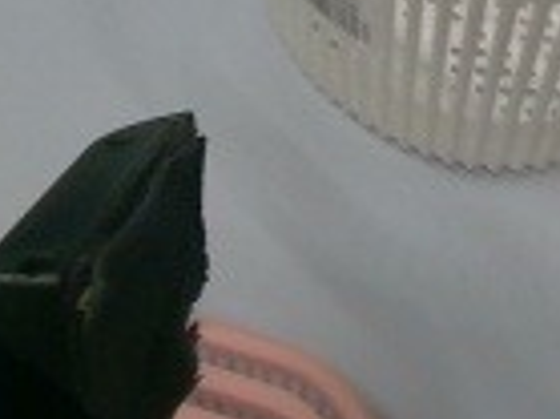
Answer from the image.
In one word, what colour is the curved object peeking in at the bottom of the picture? Pink
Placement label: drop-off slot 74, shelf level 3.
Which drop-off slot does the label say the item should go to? Slot 74
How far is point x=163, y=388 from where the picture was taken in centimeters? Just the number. 8.6
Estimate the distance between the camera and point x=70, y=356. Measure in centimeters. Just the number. 6.9
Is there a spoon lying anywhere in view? No, there is no spoon in view.
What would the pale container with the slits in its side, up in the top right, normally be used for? Holding or storing things
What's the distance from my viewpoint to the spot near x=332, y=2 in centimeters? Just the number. 24.3
